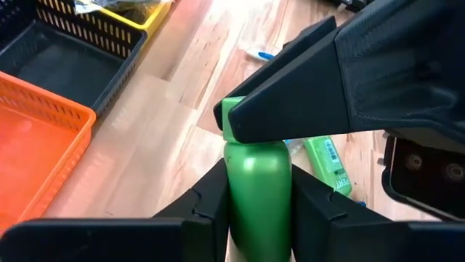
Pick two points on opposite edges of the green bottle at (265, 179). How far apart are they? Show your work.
Actual size ~ 2.1 cm
Opposite edges: (229, 181), (290, 178)
Size in the image = sqrt((290 - 229)**2 + (181 - 178)**2) = 61 px
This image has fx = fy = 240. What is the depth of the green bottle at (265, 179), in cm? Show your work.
Distance from the camera = focal length * actual size / size in the image = 240 * 2.1 / 61 = 8.3 cm
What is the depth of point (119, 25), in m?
0.257
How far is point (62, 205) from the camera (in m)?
0.223
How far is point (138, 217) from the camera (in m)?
0.238
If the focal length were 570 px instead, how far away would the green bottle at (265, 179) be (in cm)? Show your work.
Distance from the camera = focal length * actual size / size in the image = 570 * 2.1 / 61 = 19.6 cm
